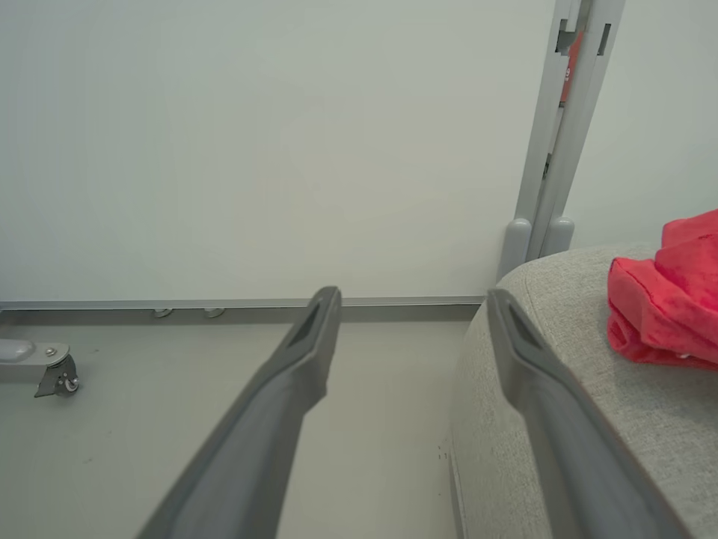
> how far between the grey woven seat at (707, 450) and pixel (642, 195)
Estimated: 418 mm.
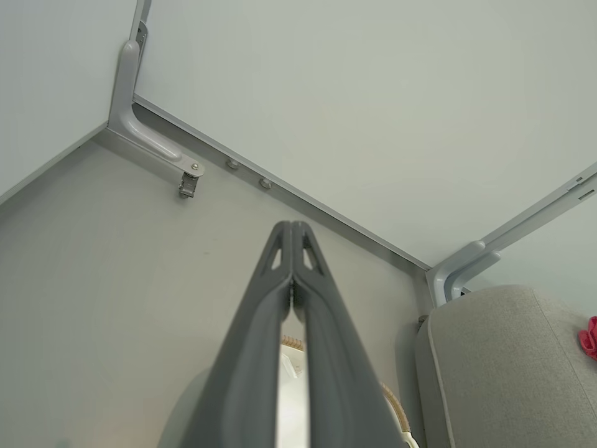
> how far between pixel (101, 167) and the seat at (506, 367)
Estimated: 764 mm.
